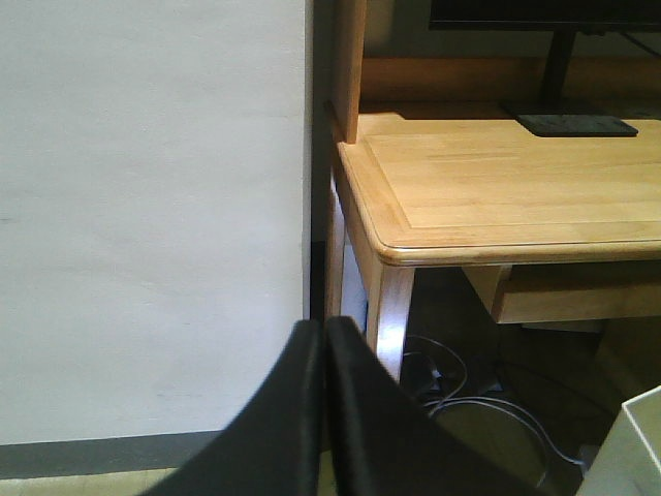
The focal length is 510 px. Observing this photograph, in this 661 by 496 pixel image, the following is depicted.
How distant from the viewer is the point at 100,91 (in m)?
0.694

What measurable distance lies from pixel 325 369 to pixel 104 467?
44.92 inches

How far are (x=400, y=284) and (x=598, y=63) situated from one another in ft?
2.357

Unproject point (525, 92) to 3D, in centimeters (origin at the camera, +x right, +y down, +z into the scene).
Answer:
(39.2, -25.5, 98.7)

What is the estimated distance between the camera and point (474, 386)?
1.336m

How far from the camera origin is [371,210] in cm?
59.6

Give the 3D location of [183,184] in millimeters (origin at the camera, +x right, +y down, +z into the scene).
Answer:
(-206, -63, 772)

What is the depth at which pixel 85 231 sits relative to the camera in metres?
0.793

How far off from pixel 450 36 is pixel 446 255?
0.586m

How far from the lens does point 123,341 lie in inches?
35.49

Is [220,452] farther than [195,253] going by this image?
No

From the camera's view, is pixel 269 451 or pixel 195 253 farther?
pixel 195 253

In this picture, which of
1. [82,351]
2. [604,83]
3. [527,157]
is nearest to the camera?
[527,157]

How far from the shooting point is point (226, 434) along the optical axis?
73mm

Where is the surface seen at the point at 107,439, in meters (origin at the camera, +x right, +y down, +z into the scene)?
(-0.415, 0.418, 1.011)

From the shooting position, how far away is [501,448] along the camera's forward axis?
1.192 m

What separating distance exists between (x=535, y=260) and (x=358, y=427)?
522mm

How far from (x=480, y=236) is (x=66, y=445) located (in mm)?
910

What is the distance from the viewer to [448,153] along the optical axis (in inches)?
29.54

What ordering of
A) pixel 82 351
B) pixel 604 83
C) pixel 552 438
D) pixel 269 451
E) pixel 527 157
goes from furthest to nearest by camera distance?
pixel 552 438, pixel 604 83, pixel 82 351, pixel 527 157, pixel 269 451

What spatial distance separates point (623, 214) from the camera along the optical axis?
60.1cm

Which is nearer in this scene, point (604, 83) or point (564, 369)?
point (604, 83)

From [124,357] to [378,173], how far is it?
57.3 centimetres
